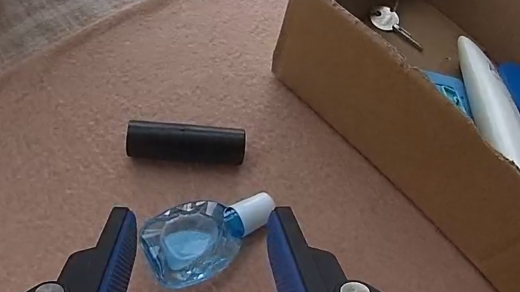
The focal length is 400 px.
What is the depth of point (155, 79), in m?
0.203
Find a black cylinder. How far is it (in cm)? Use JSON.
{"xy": [165, 142], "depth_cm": 16.7}
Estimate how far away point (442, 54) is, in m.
0.224
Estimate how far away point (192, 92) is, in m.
0.199
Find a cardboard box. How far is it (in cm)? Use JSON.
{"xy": [350, 67], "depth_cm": 15.6}
